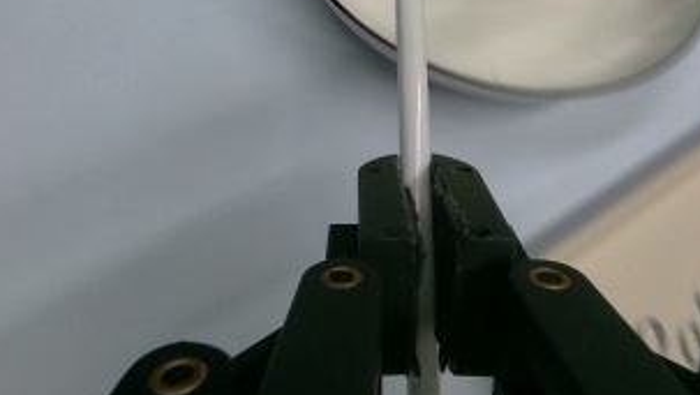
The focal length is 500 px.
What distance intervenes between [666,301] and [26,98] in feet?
0.768

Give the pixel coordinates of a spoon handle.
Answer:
(410, 63)

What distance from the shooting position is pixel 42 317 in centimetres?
15.2

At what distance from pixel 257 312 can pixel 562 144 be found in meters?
0.129

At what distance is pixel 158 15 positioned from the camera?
0.194 metres

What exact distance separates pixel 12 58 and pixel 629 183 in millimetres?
234

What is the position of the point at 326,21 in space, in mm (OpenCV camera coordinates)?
(-9, -72, 201)

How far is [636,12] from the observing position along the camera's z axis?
203mm

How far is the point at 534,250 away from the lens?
0.571ft

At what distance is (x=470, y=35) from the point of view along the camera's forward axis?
0.197 metres

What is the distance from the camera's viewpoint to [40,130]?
17.3 centimetres

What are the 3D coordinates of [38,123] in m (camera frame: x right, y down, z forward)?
(-0.107, -0.026, 0.174)

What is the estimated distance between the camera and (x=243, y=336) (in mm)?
156

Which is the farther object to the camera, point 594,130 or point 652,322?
point 594,130

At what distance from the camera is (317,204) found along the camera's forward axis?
0.566 feet

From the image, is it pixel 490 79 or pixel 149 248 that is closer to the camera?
pixel 149 248

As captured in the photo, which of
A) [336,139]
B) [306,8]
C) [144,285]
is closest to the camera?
[144,285]

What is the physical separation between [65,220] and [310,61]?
0.101 m
